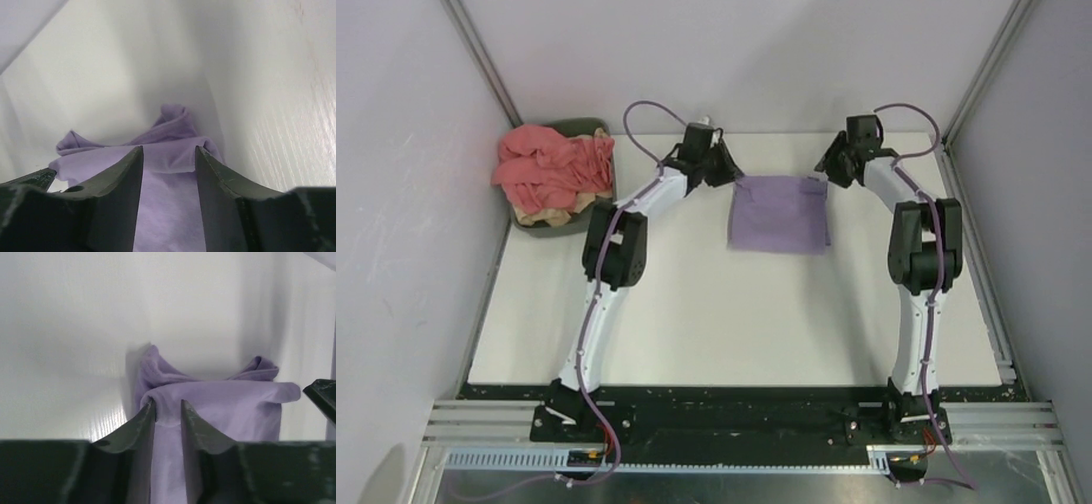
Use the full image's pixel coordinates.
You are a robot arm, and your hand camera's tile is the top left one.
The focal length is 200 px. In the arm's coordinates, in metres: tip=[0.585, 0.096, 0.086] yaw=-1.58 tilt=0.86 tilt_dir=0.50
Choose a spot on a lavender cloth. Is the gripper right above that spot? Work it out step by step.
Lavender cloth: at (163, 210)
Where the gripper would land: (196, 134)
Error right in the image: about -0.040 m
Error up in the image: about -0.091 m
Image right, in the arm's axes = (cos(yaw), sin(yaw)) = (cos(-1.58), sin(-1.58)) = (-0.009, -1.000)
Image up, in the arm's axes = (-sin(yaw), cos(yaw)) = (1.000, -0.009)
Move = error right * image right + error up * image up = -0.040 * (-0.009, -1.000) + (-0.091) * (1.000, -0.009) = (-0.091, 0.041) m
Target = tip + move = (0.585, 0.096) + (-0.091, 0.041) = (0.494, 0.137) m
Distance to move = sqrt((-0.091)^2 + 0.041^2) = 0.100 m
Lined up (within 0.02 m)? 0.100 >= 0.02, so no
